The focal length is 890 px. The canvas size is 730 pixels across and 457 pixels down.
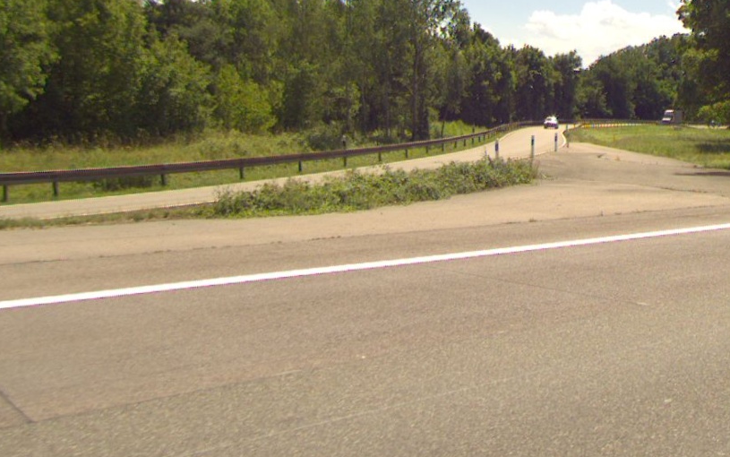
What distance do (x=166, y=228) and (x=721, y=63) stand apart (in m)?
41.2

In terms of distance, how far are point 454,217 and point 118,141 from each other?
29.7 metres

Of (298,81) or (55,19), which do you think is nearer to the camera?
(55,19)

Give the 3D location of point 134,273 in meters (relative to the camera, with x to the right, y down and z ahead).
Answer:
(-2.41, 0.44, 10.03)

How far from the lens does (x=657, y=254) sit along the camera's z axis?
35.5 feet

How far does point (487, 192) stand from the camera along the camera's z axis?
21.4 m

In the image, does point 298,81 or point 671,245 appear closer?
point 671,245

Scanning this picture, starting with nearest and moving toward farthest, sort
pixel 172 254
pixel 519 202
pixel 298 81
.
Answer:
1. pixel 172 254
2. pixel 519 202
3. pixel 298 81

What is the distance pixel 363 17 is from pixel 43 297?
44.2m

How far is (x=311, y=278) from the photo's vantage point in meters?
9.57

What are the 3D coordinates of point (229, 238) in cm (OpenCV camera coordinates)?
(-189, 12, 1321)

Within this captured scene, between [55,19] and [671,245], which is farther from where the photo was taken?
[55,19]

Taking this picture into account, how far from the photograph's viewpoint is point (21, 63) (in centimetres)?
3515

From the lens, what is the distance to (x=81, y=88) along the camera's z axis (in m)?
41.2

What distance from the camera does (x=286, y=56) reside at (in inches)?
2587

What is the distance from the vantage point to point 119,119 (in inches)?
1673

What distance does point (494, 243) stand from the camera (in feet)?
40.2

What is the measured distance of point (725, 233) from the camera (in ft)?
42.4

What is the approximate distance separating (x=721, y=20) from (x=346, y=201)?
36.2 metres

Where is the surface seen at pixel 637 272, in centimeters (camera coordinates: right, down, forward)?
(290, 47, 928)

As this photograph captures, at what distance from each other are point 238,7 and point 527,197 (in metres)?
56.1

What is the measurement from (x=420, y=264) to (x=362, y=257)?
99 centimetres

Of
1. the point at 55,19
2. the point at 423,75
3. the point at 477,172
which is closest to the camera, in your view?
the point at 477,172
